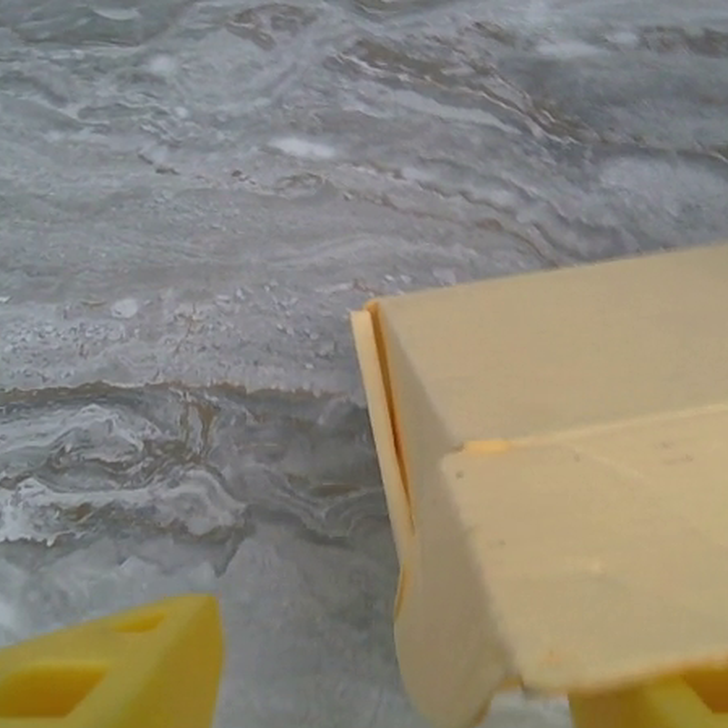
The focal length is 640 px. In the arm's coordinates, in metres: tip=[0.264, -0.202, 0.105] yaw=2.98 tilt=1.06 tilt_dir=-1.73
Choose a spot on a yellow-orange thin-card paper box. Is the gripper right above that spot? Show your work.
Yellow-orange thin-card paper box: pixel (618, 555)
Where the gripper would land: (395, 718)
Error right in the image ≈ 0.029 m
Error up in the image ≈ 0.005 m
Image right, in the arm's axes = (cos(yaw), sin(yaw)) = (cos(2.98), sin(2.98)) = (-0.987, 0.161)
Image up, in the arm's axes = (-sin(yaw), cos(yaw)) = (-0.161, -0.987)
Move = error right × image right + error up × image up = 0.029 × (-0.987, 0.161) + 0.005 × (-0.161, -0.987) = (-0.029, 0.000) m
Goal = tip + move = (0.264, -0.202) + (-0.029, 0.000) = (0.235, -0.202) m
Distance to move = √((-0.029)² + 0.000²) = 0.029 m
Lined up (within 0.02 m)? 0.029 ≥ 0.02, so no
